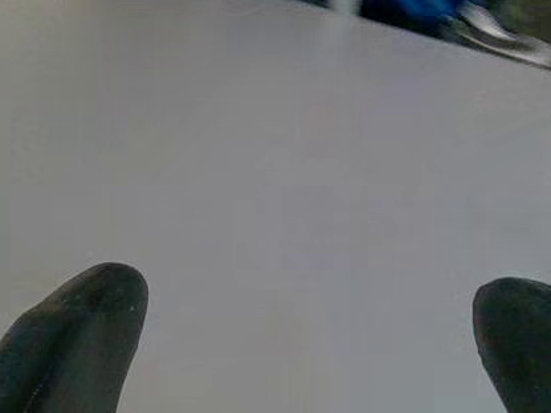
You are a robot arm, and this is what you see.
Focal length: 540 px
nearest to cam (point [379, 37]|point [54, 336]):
point [54, 336]
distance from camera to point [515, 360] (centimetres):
8.8
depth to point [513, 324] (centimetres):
8.9
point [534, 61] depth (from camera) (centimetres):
85.9
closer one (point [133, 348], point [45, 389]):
point [45, 389]
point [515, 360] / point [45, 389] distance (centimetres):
7.2
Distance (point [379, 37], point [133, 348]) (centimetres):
82.3
